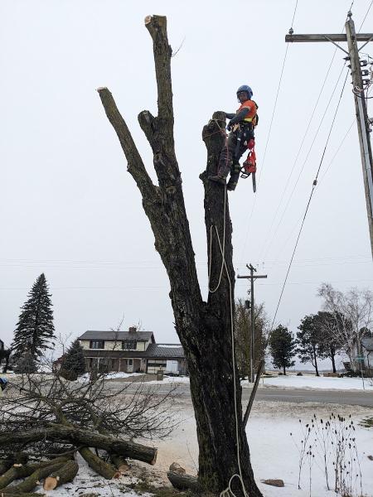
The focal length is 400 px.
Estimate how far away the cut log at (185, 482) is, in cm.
443.4
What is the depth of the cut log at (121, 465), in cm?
516.8
